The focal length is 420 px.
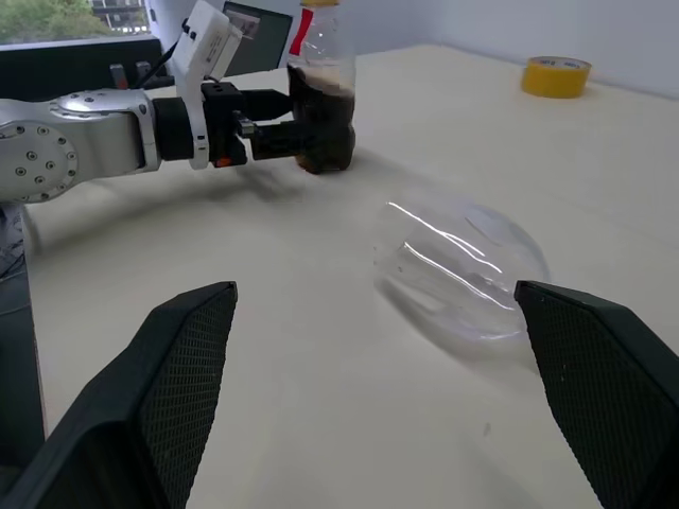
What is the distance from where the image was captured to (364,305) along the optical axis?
27.8 cm

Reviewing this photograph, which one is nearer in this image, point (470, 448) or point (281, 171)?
point (470, 448)

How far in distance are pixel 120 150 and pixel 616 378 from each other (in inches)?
13.13

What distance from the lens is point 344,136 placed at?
1.301ft

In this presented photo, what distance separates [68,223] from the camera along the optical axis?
36.3 cm

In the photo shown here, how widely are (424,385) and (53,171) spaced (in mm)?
280

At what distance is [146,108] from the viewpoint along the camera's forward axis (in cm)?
31.2

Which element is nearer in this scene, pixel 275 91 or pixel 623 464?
pixel 623 464

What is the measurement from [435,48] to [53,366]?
89.1 cm

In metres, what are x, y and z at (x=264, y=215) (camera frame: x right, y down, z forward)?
(-0.057, -0.032, 0.368)

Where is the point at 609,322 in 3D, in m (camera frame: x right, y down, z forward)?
(0.049, 0.012, 0.073)

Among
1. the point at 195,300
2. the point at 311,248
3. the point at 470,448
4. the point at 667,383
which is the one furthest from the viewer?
the point at 311,248

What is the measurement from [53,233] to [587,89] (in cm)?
75.0

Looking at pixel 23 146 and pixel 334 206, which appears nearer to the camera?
pixel 23 146

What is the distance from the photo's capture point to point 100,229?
1.160 feet

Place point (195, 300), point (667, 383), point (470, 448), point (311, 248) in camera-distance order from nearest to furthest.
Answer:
point (667, 383)
point (195, 300)
point (470, 448)
point (311, 248)

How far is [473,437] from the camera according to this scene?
204 mm

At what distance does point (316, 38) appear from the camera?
0.340 metres

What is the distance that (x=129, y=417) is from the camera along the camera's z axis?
2.18 inches

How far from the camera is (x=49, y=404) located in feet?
0.743

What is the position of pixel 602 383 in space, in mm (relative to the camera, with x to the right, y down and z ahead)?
(46, 22, 71)

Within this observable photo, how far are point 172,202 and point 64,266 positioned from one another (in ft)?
0.346

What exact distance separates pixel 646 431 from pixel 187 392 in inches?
2.80
